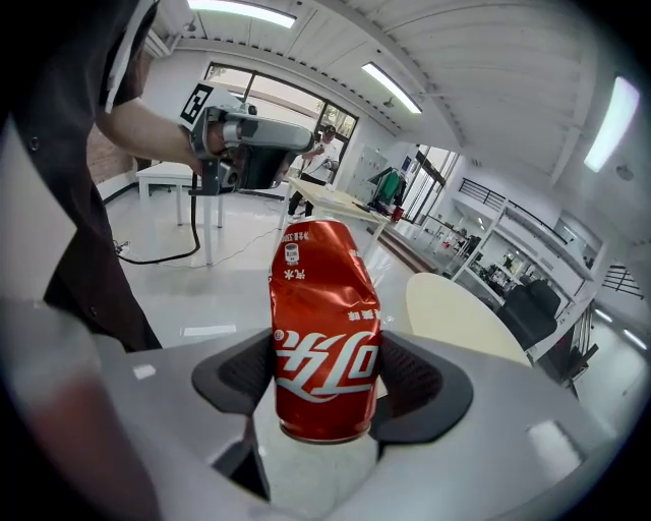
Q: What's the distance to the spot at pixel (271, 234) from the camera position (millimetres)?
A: 1887
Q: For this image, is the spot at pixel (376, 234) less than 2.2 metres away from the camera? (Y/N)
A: Y
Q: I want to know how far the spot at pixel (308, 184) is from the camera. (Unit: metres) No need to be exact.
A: 1.71
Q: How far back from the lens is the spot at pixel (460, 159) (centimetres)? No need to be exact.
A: 463
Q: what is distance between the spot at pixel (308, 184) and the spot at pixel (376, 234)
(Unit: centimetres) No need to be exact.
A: 101
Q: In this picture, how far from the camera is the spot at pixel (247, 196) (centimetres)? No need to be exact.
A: 272
